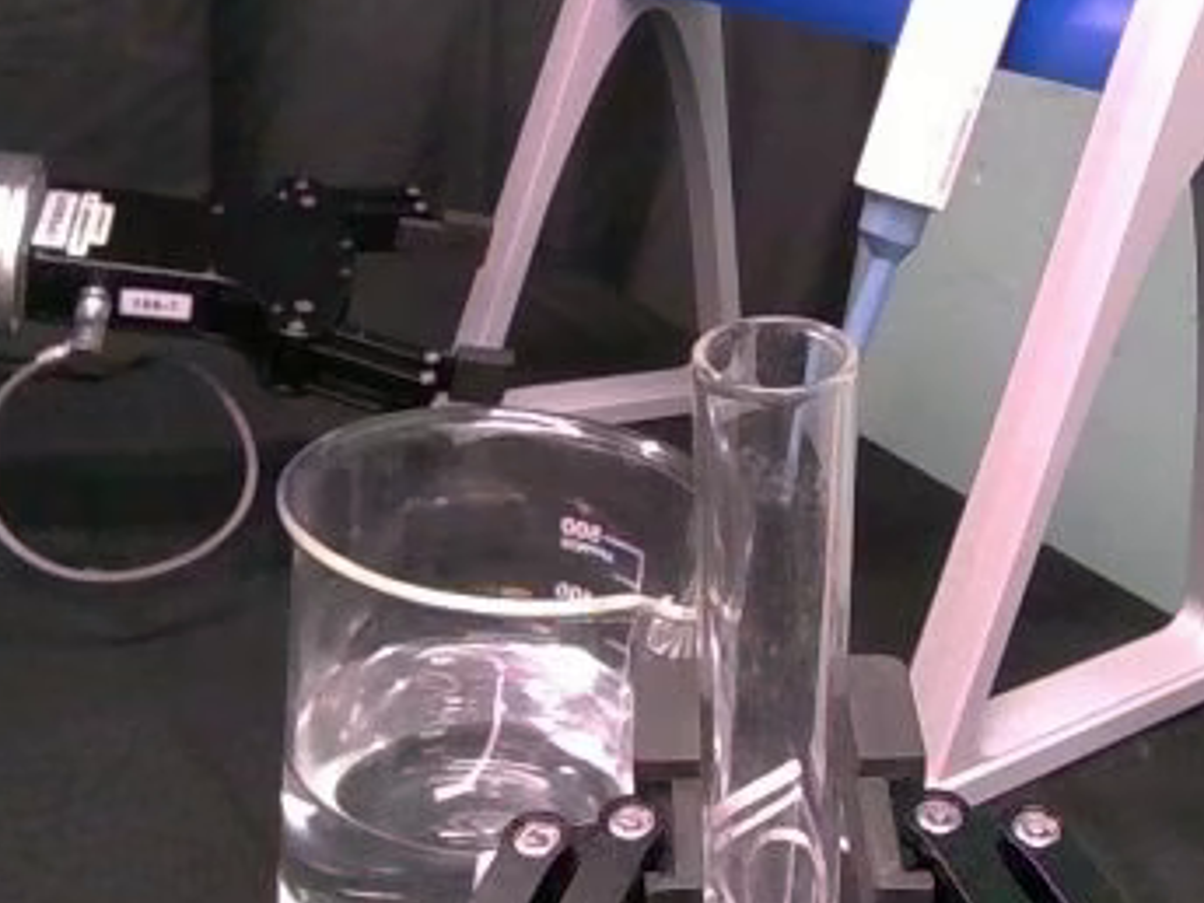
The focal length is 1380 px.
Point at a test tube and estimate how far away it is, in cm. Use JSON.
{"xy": [747, 596], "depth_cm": 13.7}
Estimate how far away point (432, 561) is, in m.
0.325
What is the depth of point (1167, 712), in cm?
45.0
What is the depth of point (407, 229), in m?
0.495
